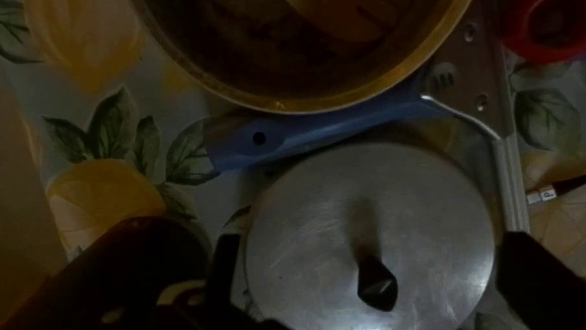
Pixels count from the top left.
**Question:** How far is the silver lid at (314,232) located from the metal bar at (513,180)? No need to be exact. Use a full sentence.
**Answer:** The estimated distance from the metal bar at (513,180) to the silver lid at (314,232) is 5 inches.

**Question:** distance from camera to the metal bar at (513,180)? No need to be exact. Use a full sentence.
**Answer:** From the viewpoint of this photo, the metal bar at (513,180) is 11 inches away.

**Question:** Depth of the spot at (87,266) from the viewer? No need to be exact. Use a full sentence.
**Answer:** Relative to the camera, the spot at (87,266) sits at a depth of 9 inches.

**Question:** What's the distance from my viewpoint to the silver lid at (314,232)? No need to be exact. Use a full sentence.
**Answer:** By my estimate, the silver lid at (314,232) is 11 inches from the camera.

